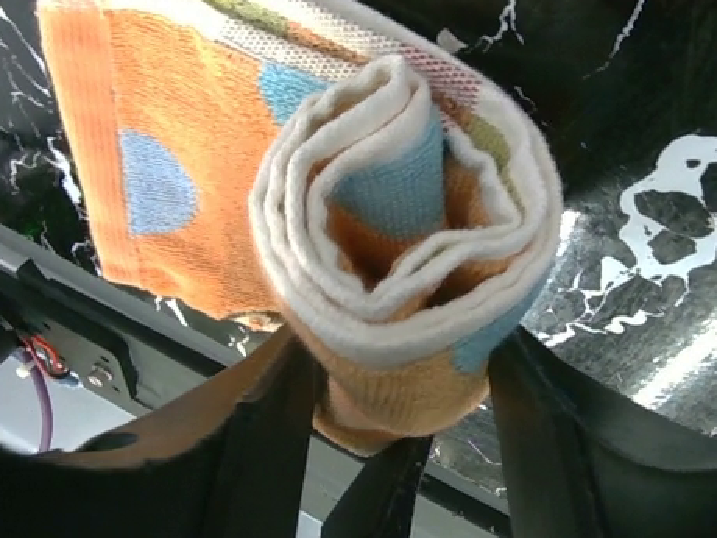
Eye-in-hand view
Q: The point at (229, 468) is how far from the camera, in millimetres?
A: 79 millimetres
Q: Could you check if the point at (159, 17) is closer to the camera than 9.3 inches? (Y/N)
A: Y
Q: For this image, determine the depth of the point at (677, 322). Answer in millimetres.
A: 152 millimetres
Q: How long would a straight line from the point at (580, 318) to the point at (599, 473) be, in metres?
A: 0.112 metres
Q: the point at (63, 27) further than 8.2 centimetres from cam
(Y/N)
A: Y
